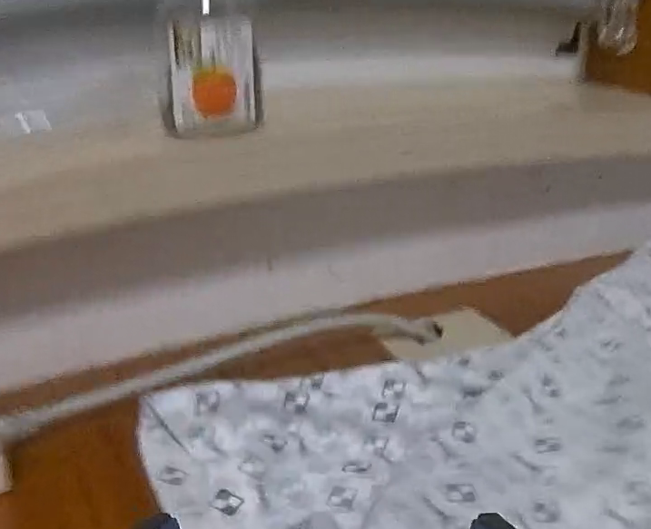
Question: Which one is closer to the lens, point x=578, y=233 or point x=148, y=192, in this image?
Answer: point x=148, y=192

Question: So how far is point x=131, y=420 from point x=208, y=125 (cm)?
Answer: 13.5

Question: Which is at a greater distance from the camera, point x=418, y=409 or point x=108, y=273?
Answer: point x=108, y=273

